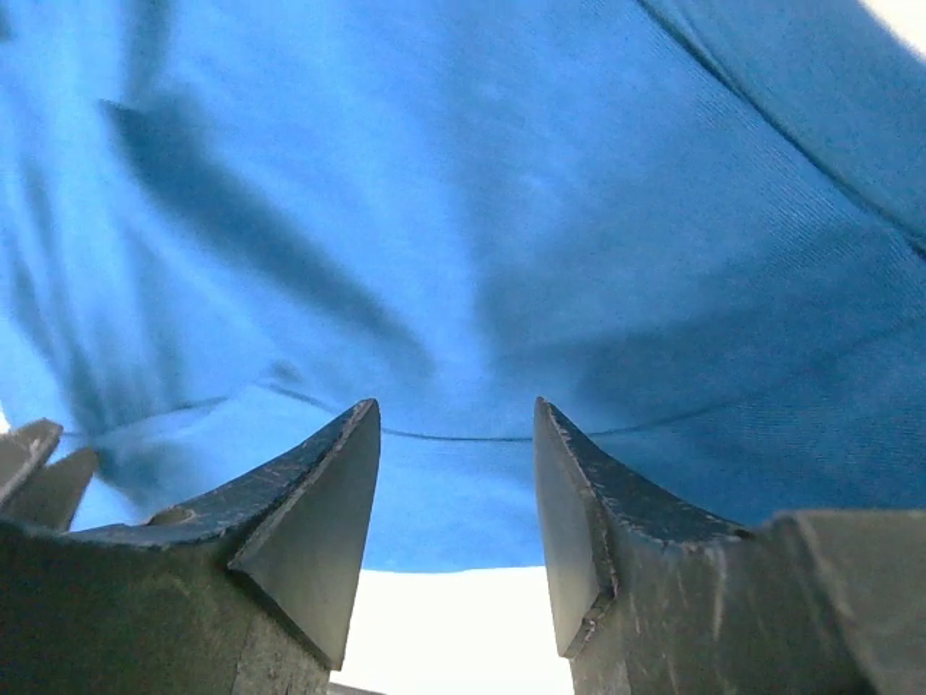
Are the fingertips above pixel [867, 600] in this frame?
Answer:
Yes.
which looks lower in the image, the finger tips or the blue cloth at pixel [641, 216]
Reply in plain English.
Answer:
The finger tips are lower in the image.
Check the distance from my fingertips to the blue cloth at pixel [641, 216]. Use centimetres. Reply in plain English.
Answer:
About 6.8 cm straight-line.
